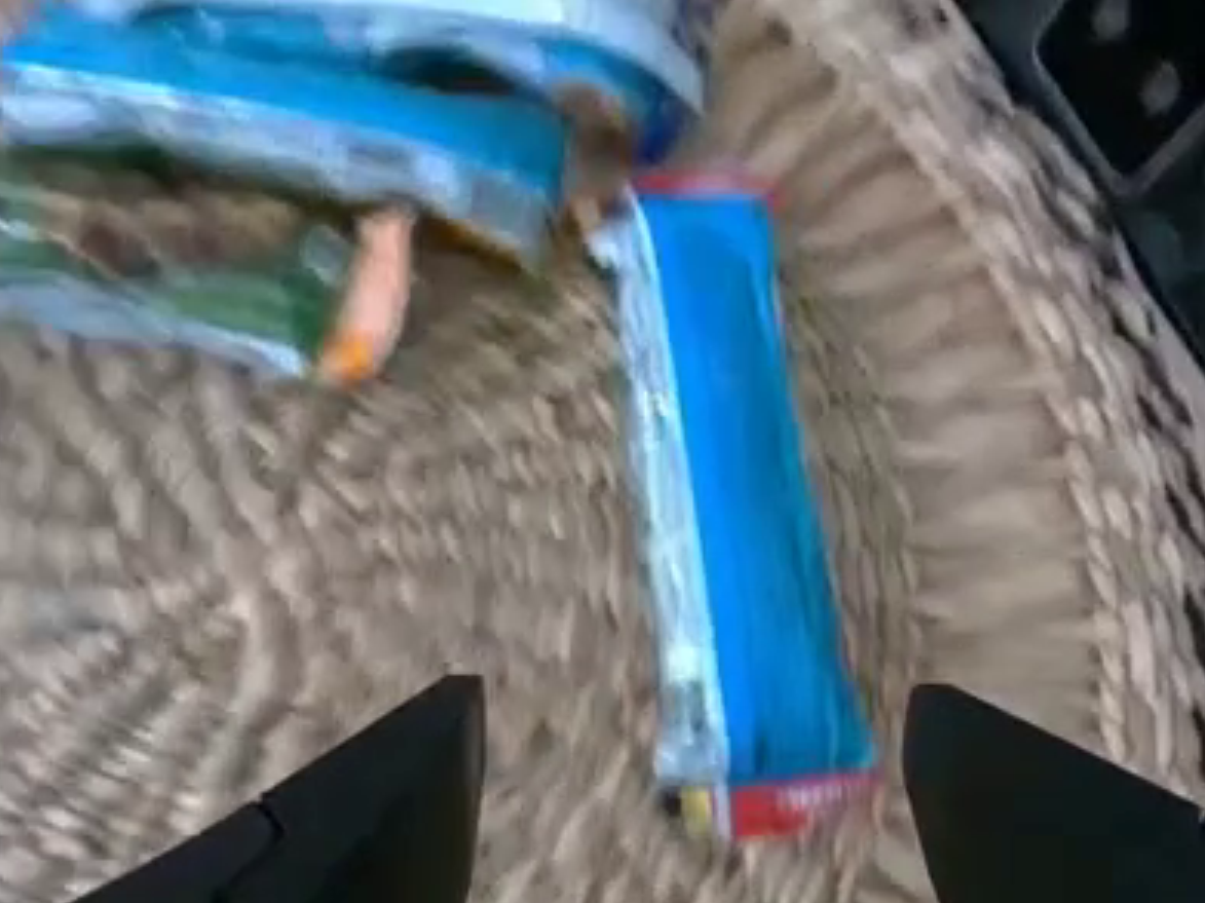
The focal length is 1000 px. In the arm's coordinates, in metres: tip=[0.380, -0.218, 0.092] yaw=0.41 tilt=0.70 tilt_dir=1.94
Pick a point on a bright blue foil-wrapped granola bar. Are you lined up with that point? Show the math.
Bright blue foil-wrapped granola bar: at (759, 704)
Where the gripper would land if lowered straight down: (671, 807)
Error right in the image ~ 0.014 m
Error up in the image ~ 0.016 m
Image right, in the arm's axes = (cos(yaw), sin(yaw)) = (cos(0.41), sin(0.41)) = (0.917, 0.399)
Image up, in the arm's axes = (-sin(yaw), cos(yaw)) = (-0.399, 0.917)
Move = error right * image right + error up * image up = 0.014 * (0.917, 0.399) + 0.016 * (-0.399, 0.917) = (0.006, 0.020) m
New position = tip + move = (0.380, -0.218) + (0.006, 0.020) = (0.386, -0.198) m
Length of the move = sqrt(0.006**2 + 0.020**2) = 0.021 m
Lined up (within 0.02 m)? 0.021 >= 0.02, so no
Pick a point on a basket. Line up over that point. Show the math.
Basket: at (53, 571)
Where the gripper would land if lowered straight down: (671, 807)
Error right in the image ~ -0.117 m
Error up in the image ~ 0.043 m
Image right, in the arm's axes = (cos(yaw), sin(yaw)) = (cos(0.41), sin(0.41)) = (0.917, 0.399)
Image up, in the arm's axes = (-sin(yaw), cos(yaw)) = (-0.399, 0.917)
Move = error right * image right + error up * image up = -0.117 * (0.917, 0.399) + 0.043 * (-0.399, 0.917) = (-0.124, -0.007) m
New position = tip + move = (0.380, -0.218) + (-0.124, -0.007) = (0.256, -0.225) m
Length of the move = sqrt((-0.124)**2 + (-0.007)**2) = 0.124 m
Lined up to begin with (within 0.02 m)? 0.124 >= 0.02, so no
